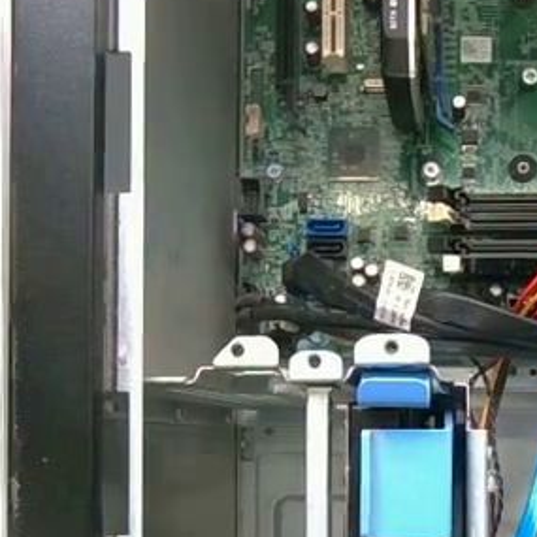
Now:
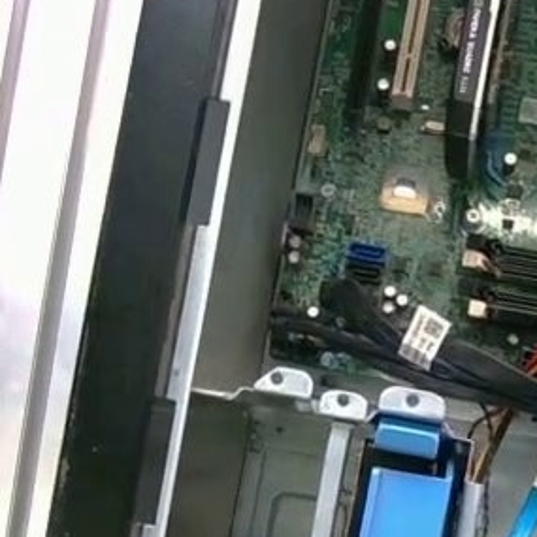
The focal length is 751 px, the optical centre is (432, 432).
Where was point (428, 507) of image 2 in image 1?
[431, 463]
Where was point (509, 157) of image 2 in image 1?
[458, 100]
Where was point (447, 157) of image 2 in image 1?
[393, 113]
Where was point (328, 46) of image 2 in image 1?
[248, 21]
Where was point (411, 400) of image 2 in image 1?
[390, 347]
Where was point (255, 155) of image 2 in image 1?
[185, 137]
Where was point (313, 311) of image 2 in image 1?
[281, 299]
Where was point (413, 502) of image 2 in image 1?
[413, 459]
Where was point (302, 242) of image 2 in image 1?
[256, 229]
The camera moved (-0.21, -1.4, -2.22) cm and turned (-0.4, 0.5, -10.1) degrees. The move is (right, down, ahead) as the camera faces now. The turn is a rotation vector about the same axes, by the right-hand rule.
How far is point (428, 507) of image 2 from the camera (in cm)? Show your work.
Same point in image 1: (431, 463)
Lens distortion: small
Without the rotation = (431, 463) rotated by (0.4, -0.5, 10.1) degrees = (420, 457)
Shift in y = 457 - 507 = -50 px
Pixels from centre = 457 - 432 = 25 px
Depth = (focal length · move down - pixels from centre · move ahead) / shift = (751 · (-1.4) - 25 · (-2.22)) / (-50) = (-1051.4 - (-55.5)) / (-50) = -995.9 / (-50) = 19.9 cm
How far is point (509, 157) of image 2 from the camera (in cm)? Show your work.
Same point in image 1: (458, 100)
Lens distortion: small
Without the rotation = (458, 100) rotated by (0.4, -0.5, 10.1) degrees = (510, 103)
Shift in y = 103 - 157 = -54 px
Pixels from centre = 103 - 432 = -329 px
Depth = (focal length · move down - pixels from centre · move ahead) / shift = (751 · (-1.4) - (-329) · (-2.22)) / (-54) = (-1051.4 - 730.38) / (-54) = -1781.78 / (-54) = 33.0 cm
